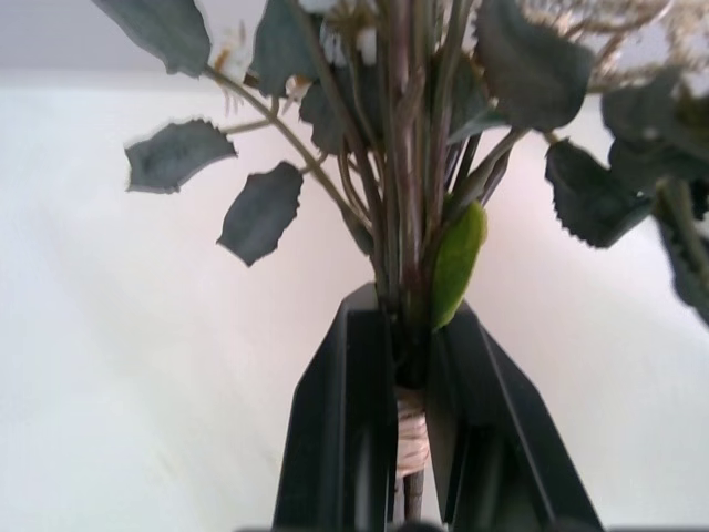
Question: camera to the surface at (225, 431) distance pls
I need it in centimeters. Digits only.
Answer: 19.0

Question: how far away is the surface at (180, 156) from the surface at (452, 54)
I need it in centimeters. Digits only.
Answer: 7.3

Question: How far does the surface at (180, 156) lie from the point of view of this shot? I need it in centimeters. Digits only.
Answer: 11.2

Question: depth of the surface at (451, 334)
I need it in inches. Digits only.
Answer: 2.9

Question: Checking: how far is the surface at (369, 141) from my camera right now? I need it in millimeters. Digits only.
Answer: 80

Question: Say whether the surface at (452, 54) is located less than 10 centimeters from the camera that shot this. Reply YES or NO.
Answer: YES.

